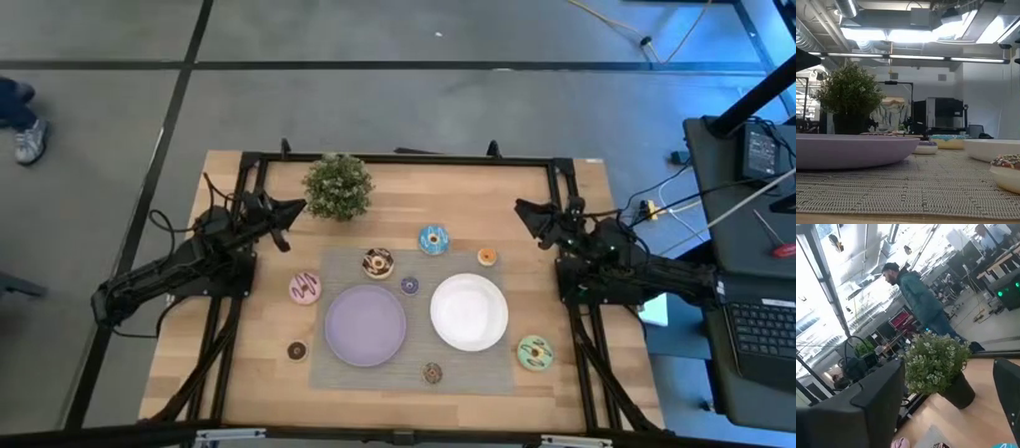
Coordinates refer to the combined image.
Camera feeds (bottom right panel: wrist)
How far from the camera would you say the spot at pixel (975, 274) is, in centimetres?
396.9 cm
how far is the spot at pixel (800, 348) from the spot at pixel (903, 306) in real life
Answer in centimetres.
224.9 cm
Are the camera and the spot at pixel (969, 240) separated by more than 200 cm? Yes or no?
yes
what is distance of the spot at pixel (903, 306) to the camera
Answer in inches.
176.4 in
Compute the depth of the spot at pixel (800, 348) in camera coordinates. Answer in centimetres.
430.5 cm
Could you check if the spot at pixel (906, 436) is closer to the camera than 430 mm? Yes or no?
no
